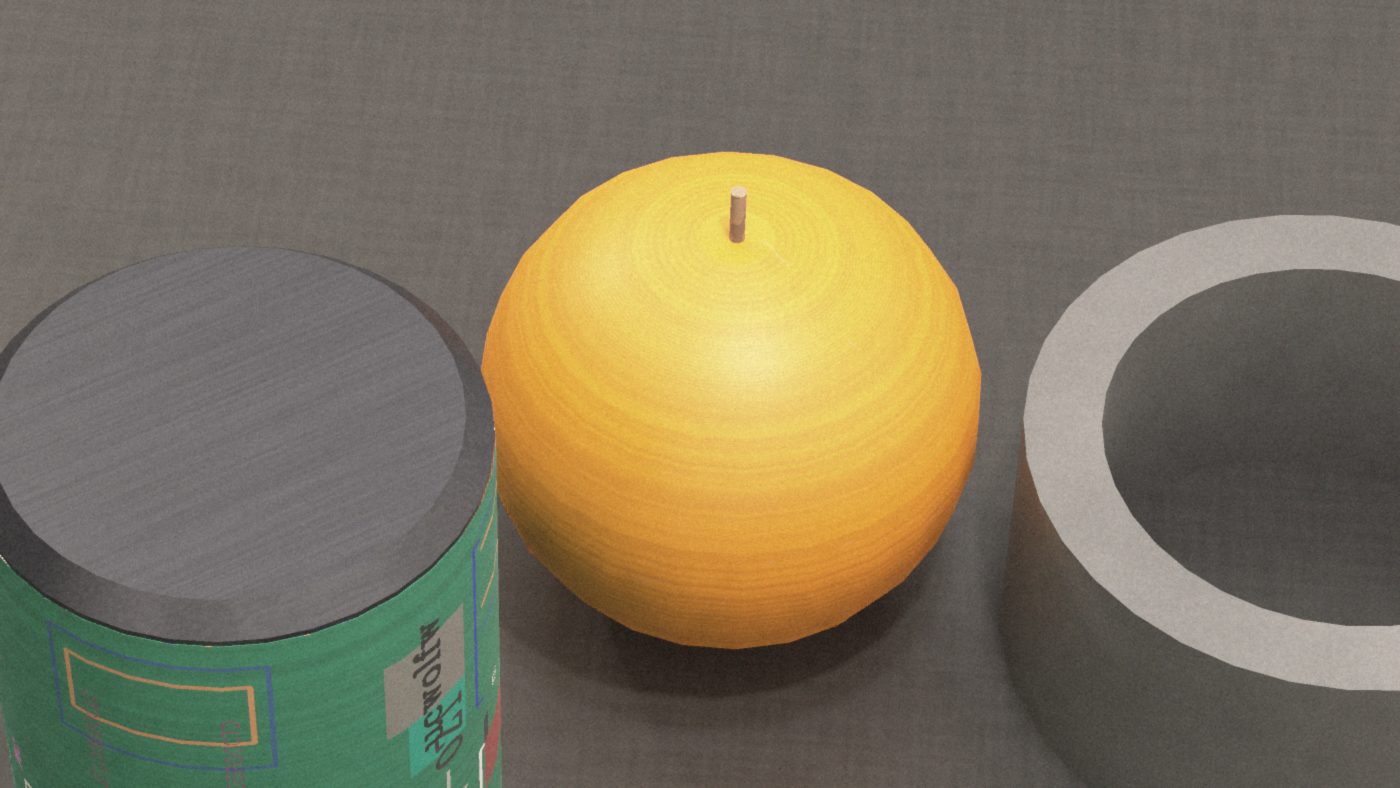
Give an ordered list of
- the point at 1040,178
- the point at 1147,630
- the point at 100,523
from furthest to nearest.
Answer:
the point at 1040,178, the point at 1147,630, the point at 100,523

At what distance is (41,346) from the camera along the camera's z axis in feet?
1.983

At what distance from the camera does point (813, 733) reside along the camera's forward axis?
0.700 metres

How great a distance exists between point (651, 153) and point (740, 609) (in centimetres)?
14.0

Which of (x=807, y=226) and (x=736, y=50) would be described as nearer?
(x=807, y=226)

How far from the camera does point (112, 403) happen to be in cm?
59.7

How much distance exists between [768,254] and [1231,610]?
90 mm

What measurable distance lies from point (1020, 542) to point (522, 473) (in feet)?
0.267

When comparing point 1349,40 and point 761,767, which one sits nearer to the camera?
point 761,767

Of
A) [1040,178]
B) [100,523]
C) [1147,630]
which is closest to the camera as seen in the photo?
[100,523]

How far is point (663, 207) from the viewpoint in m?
0.677

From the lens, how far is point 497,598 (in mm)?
625

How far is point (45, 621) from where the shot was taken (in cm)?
58.4

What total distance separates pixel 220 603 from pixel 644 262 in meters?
0.120

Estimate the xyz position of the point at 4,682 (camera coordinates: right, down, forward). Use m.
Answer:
(-0.100, 0.041, 0.615)

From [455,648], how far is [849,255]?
0.106 meters

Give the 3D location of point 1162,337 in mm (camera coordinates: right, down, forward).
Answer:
(76, -9, 704)

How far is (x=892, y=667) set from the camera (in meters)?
0.710

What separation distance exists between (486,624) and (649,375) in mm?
62

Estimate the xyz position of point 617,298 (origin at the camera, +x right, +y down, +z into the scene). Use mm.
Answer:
(-13, -15, 667)

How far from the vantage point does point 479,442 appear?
59.7 cm

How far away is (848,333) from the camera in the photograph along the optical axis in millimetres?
665

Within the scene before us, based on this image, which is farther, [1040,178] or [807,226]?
[1040,178]
